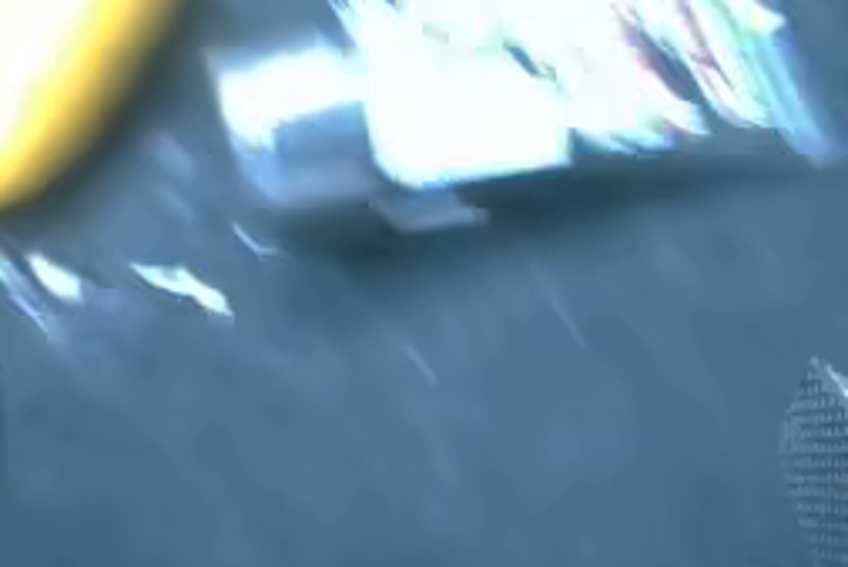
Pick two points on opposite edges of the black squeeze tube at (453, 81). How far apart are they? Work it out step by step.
Physical span: about 13.6 cm
Endpoints: (226, 123), (787, 20)
Apparent span = sqrt((787 - 226)^2 + (123 - 20)^2) = 570 px
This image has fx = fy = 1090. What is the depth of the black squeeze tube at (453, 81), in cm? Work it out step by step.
Distance = focal length * physical span / apparent span = 1090 * 13.6 / 570 = 26.0 cm
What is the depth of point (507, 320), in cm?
26.4
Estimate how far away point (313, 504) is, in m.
0.269
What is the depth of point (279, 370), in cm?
27.9
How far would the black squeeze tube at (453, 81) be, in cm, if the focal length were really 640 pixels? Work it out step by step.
Distance = focal length * physical span / apparent span = 640 * 13.6 / 570 = 15.3 cm
